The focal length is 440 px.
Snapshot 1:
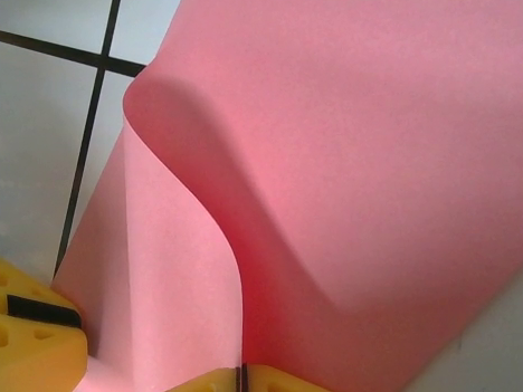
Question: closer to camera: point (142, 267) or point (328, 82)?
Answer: Point (328, 82).

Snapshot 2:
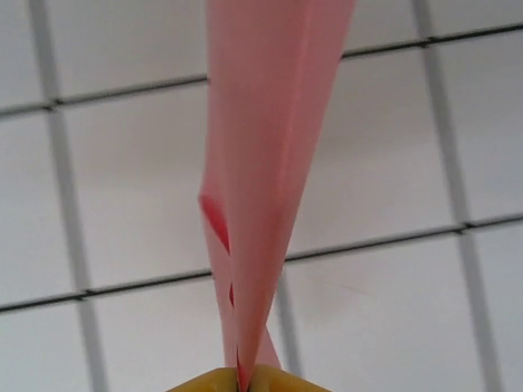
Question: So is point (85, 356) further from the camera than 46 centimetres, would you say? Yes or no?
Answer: No.

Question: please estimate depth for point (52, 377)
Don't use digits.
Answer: Twenty-one centimetres.

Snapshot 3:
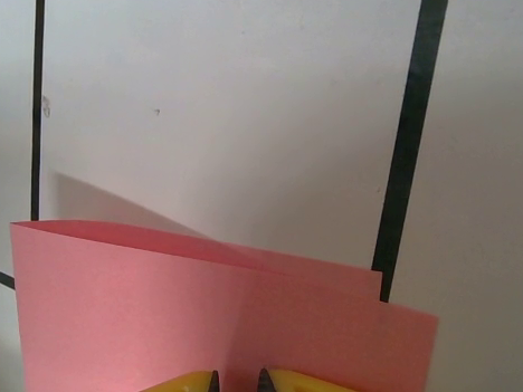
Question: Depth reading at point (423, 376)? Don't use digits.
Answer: Eight centimetres.

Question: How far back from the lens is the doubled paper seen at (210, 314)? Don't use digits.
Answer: Nine centimetres.

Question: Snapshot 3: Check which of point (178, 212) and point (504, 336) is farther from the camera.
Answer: Point (178, 212).

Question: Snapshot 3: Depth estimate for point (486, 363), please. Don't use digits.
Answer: Seven centimetres.

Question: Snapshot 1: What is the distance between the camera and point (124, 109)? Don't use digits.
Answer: Twelve centimetres.

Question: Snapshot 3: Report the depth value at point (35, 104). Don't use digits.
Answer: Twelve centimetres.

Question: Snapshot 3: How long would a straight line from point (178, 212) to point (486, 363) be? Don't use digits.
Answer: Seven centimetres.

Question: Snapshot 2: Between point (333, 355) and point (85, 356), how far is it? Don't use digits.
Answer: Thirteen centimetres.

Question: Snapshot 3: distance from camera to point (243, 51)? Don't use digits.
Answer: Nine centimetres.

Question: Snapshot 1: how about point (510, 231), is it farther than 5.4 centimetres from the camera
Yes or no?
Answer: Yes.

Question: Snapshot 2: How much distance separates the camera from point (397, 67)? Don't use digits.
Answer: Twenty-four centimetres.

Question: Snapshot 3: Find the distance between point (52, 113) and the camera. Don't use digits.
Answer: Twelve centimetres.

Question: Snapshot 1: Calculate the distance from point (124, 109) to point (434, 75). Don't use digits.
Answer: Eight centimetres.

